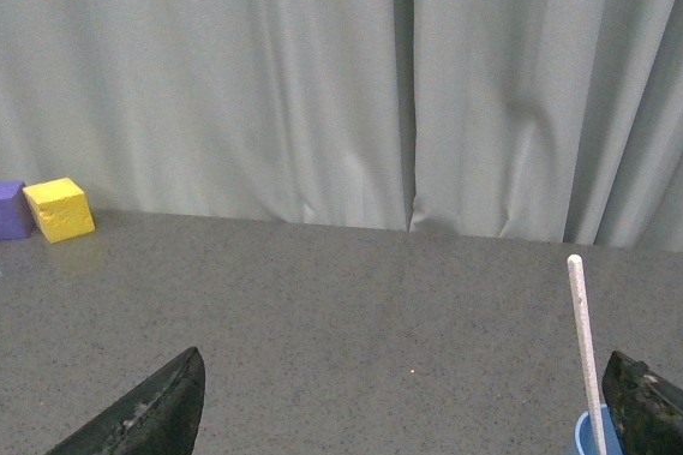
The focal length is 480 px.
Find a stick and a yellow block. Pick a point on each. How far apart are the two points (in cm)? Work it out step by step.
Stick: at (586, 357), depth ≈ 27.4 cm
Yellow block: at (61, 210), depth ≈ 62.9 cm
Gap in the image plane ≈ 53.9 cm
Depth gap = 62.9 - 27.4 = 35.5 cm
Total distance = sqrt(gap in the image plane^2 + depth gap^2) = sqrt(53.9^2 + 35.5^2) = 64.5 cm
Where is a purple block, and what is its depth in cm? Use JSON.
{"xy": [0, 210], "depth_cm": 61.6}
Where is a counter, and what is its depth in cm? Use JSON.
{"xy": [335, 331], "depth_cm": 51.4}
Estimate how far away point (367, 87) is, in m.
0.603
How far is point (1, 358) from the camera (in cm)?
45.6
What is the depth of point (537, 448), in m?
0.397
